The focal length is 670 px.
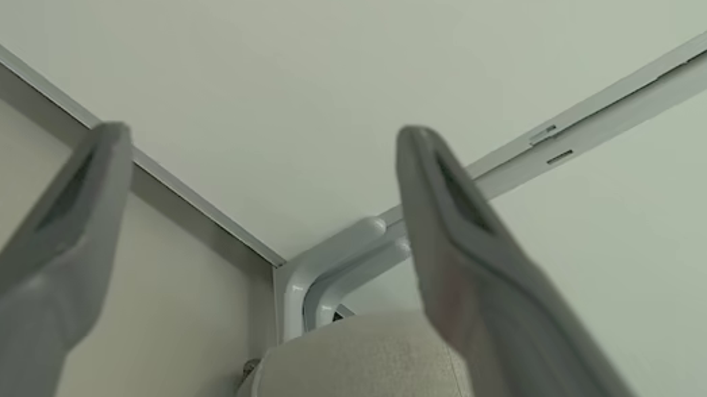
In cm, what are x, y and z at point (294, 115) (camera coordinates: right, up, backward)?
(-7.2, 10.4, -81.4)

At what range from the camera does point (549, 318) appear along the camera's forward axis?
7.6 centimetres

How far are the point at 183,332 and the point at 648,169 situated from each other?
665 mm

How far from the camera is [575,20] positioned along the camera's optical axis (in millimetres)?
776

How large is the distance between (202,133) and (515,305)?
2.521 ft

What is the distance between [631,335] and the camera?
126.6 centimetres

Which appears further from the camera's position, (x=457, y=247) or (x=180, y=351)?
(x=180, y=351)

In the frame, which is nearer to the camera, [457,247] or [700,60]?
[457,247]

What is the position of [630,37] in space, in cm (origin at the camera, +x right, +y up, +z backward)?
(32.1, 19.1, -80.5)

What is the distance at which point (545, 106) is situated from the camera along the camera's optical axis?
2.836 feet

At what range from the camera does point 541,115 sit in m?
0.874

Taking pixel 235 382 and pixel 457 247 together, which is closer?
pixel 457 247

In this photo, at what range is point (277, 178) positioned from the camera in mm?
889

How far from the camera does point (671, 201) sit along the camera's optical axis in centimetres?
102.7

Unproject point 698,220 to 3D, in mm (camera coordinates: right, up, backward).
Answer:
(502, -27, -1065)

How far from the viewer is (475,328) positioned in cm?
8.1

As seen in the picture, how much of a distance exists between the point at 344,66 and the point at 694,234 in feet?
2.076

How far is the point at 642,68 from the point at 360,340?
47.6 cm

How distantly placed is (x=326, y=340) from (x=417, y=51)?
34.0cm

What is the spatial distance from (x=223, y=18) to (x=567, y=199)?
562mm

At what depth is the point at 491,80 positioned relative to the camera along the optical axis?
82.2 cm
